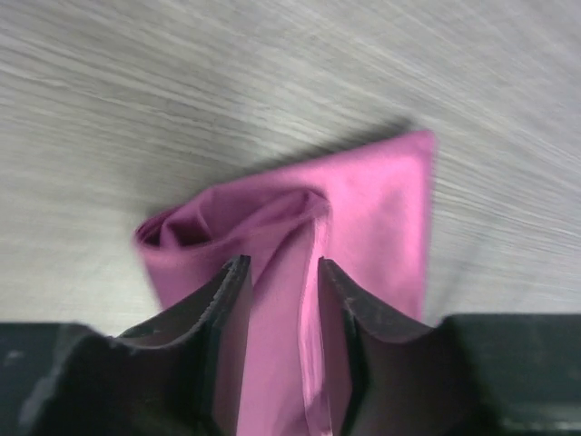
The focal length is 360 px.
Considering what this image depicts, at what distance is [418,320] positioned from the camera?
259 mm

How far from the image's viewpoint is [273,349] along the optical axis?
0.220 metres

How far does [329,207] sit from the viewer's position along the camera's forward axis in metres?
0.183

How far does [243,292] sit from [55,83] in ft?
0.323

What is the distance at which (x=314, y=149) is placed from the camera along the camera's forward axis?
0.173 metres

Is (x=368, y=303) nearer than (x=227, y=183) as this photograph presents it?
Yes

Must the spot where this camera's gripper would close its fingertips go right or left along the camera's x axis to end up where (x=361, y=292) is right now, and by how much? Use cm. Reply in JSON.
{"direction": "right", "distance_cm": 2.3}

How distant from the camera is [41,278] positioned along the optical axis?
15.1 cm

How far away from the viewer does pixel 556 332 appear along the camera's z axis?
33 millimetres

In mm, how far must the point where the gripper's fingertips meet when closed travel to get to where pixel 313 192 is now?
46

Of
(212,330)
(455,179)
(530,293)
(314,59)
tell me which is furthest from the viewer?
(530,293)

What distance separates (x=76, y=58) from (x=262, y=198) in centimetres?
9.0

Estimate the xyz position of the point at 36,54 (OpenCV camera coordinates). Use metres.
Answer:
(-0.085, -0.055, 0.117)

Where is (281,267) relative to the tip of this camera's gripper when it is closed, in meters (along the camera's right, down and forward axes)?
(-0.002, 0.007, 0.042)

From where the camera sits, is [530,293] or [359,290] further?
[530,293]

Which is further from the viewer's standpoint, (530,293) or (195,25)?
(530,293)

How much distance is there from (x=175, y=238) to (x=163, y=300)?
0.110 ft

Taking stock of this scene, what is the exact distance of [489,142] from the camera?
217 mm

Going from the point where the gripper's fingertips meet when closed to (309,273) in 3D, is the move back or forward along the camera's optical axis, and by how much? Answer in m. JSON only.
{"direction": "forward", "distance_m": 0.050}

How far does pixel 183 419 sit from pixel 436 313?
0.257 meters

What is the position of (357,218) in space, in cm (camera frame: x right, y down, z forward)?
(3.6, -0.1, 19.7)

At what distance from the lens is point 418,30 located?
0.166m

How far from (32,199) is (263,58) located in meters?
0.106

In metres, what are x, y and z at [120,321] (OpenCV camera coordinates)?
(-0.085, 0.050, 0.175)

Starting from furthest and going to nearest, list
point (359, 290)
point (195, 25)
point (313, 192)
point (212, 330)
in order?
point (313, 192)
point (195, 25)
point (359, 290)
point (212, 330)

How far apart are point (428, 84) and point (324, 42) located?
64 mm

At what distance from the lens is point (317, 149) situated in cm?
17.4
